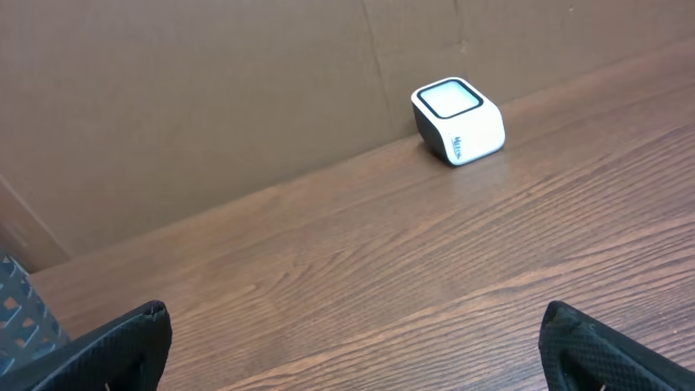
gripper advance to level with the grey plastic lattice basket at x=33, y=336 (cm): 13.3
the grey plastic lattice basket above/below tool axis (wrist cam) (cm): down 15.3
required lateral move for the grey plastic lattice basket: left
